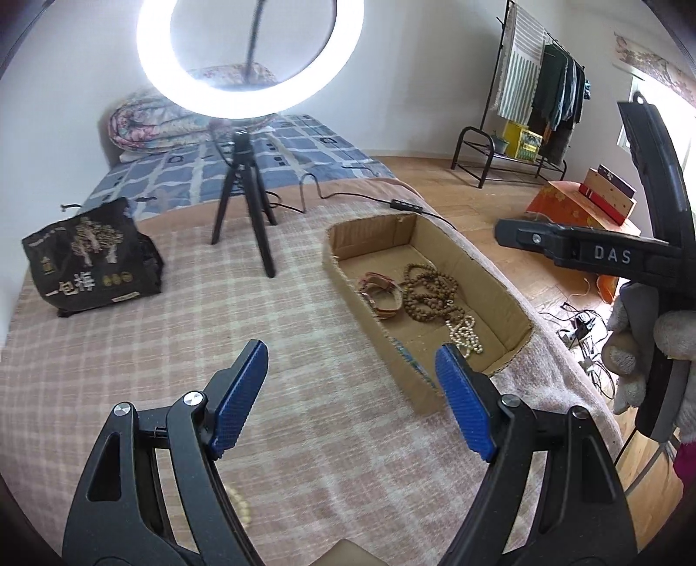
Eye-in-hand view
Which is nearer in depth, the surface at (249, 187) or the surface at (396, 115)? surface at (249, 187)
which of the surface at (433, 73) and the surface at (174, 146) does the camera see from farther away surface at (433, 73)
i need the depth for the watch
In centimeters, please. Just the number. 35.3
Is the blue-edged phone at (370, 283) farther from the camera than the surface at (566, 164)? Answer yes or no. no blue-edged phone visible
